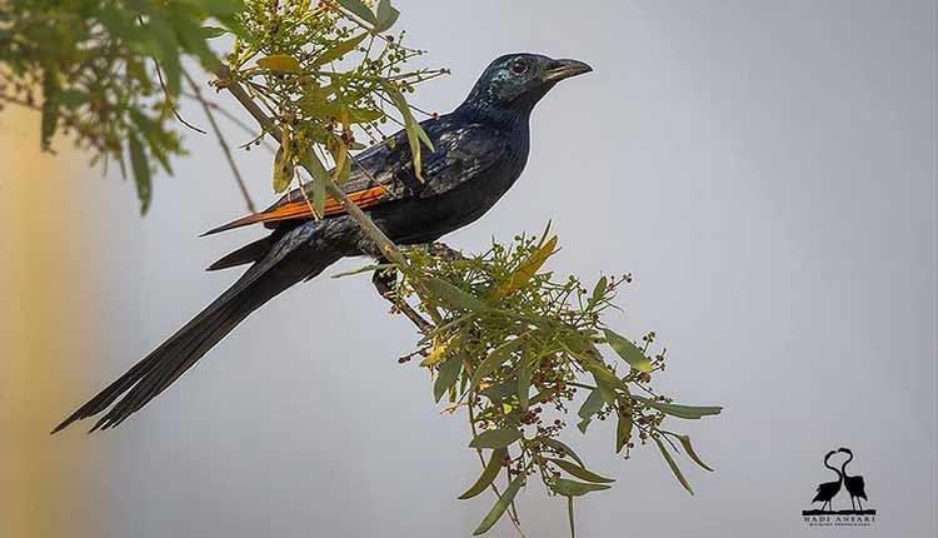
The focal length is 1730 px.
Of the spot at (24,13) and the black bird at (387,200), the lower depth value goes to the spot at (24,13).
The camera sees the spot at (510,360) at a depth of 574 mm.
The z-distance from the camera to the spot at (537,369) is 570 mm.
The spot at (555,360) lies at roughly 574 mm from the camera.
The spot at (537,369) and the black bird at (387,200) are 172 mm apart.
